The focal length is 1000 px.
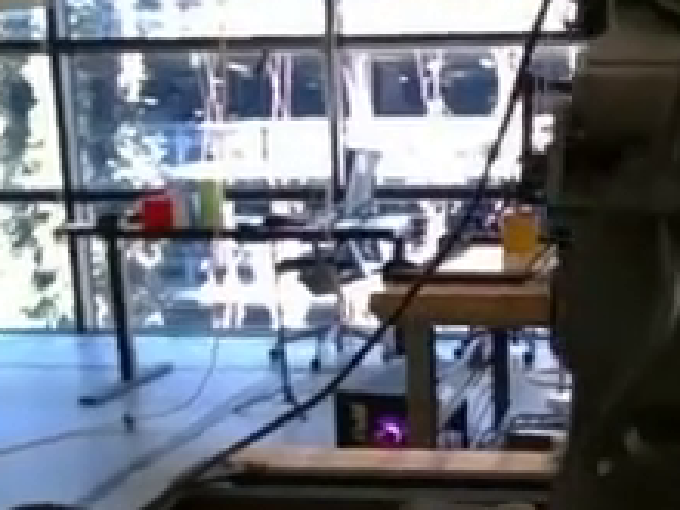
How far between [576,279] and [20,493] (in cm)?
364.5

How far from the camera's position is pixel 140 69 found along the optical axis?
5.05 meters

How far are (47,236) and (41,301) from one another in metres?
0.31

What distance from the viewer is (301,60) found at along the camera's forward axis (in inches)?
193.16

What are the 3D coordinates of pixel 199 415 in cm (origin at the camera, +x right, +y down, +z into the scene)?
(-56.7, 67.9, 434.2)

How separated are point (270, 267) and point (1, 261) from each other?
53.76 inches

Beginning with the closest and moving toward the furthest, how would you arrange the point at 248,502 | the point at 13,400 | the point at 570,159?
the point at 570,159 → the point at 248,502 → the point at 13,400

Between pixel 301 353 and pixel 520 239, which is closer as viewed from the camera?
pixel 520 239

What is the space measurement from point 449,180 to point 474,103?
375mm

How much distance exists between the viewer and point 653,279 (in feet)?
0.94

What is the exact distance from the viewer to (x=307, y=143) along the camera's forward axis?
4.91 m

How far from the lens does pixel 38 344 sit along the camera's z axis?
543.6 cm

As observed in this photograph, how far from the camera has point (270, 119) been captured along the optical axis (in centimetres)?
494.4

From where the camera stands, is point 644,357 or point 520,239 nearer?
point 644,357

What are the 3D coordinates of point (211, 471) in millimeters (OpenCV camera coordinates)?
(-107, 188, 888)

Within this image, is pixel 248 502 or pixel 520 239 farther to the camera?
pixel 520 239

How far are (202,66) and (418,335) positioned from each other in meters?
3.07

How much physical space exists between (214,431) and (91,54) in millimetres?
1970

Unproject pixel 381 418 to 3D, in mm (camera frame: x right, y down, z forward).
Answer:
(114, 432, 2646)

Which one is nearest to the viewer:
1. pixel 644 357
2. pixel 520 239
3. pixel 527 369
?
pixel 644 357

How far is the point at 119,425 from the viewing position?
4350 mm

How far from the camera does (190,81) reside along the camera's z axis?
5.00m

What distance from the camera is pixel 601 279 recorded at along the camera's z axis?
293 mm
